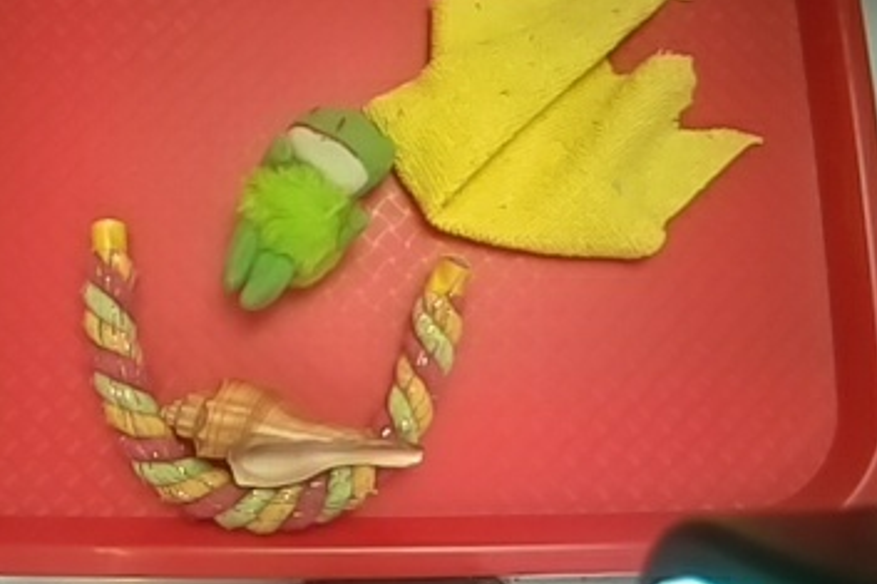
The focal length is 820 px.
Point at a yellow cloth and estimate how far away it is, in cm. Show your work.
Position in the image: (560, 125)
Edges: (409, 185), (689, 57)
Size in pixels = √((689 − 409)² + (185 − 57)²) = 308 px
Real size ≈ 11.1 cm
Depth = focal length × real size / size in pixels = 820 × 11.1 / 308 = 29.6 cm
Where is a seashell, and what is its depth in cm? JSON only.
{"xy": [286, 433], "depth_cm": 26.5}
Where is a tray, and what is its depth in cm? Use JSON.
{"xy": [28, 1], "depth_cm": 30.5}
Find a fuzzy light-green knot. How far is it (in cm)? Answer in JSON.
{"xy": [301, 212], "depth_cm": 26.3}
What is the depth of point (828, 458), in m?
0.286
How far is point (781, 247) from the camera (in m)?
0.295
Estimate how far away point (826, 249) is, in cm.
29.5
